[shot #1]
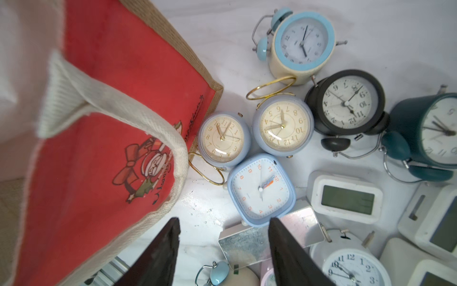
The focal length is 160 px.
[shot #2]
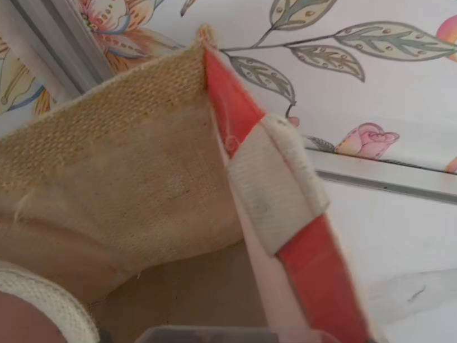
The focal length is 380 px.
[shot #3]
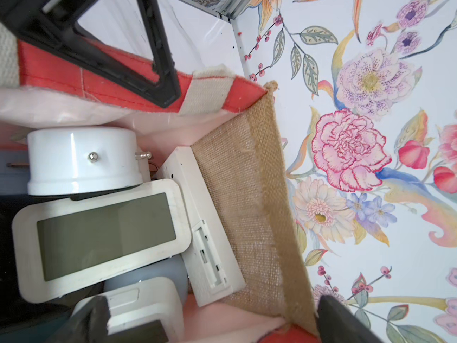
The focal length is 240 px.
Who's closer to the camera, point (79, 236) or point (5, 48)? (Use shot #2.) Point (79, 236), I think.
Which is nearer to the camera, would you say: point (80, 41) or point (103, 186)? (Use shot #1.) Point (80, 41) is closer.
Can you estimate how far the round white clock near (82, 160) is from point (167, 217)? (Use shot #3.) 3.7 in
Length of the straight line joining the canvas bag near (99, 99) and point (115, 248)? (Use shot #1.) Somewhere around 4.9 in.
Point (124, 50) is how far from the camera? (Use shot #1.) 4.1 in.
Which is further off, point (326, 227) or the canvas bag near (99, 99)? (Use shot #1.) point (326, 227)
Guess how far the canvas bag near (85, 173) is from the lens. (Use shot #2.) The camera is 7.2 in from the canvas bag near (85, 173).
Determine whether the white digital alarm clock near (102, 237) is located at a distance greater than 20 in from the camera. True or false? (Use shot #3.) false
